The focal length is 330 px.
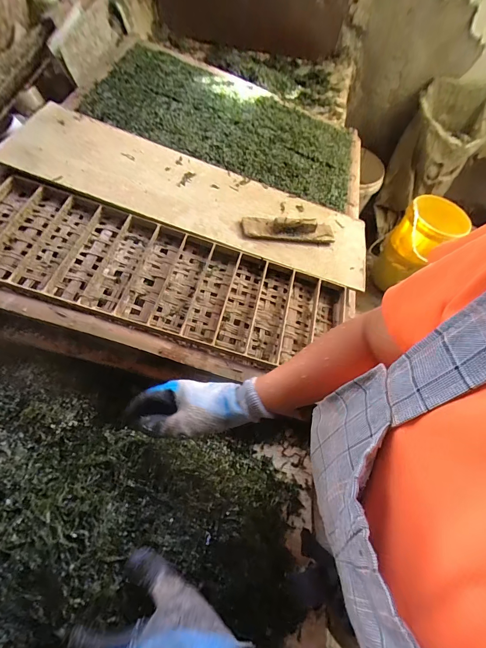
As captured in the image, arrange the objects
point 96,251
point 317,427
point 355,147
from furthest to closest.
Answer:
point 355,147
point 96,251
point 317,427

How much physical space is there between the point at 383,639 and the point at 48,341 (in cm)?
58.1

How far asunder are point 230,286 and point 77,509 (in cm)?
43.8

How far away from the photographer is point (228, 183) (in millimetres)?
766

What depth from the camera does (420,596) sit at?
17.3cm

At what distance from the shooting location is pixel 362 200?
164.4 centimetres

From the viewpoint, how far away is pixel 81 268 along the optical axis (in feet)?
1.96

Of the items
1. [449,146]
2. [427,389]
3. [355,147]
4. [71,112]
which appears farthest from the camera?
[449,146]

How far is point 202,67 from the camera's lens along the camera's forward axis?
0.90m

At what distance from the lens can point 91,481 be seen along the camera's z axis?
0.46 meters

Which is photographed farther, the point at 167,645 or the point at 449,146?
the point at 449,146

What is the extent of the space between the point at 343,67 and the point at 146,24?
744 millimetres

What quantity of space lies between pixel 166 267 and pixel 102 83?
1.737 feet

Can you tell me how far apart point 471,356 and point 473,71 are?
1815 mm

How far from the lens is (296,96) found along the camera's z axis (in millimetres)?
1158

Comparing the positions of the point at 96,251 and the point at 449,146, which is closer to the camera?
the point at 96,251

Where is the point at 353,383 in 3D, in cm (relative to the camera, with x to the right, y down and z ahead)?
(8.7, 4.7, 25.8)

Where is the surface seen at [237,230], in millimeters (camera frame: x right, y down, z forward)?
(-11, -203, 705)

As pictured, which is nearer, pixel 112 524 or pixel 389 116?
pixel 112 524

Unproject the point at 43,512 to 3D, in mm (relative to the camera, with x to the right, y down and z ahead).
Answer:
(-256, 242, 417)

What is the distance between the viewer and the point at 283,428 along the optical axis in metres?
0.62

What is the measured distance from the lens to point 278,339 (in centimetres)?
63.3

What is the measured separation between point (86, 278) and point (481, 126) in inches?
75.17
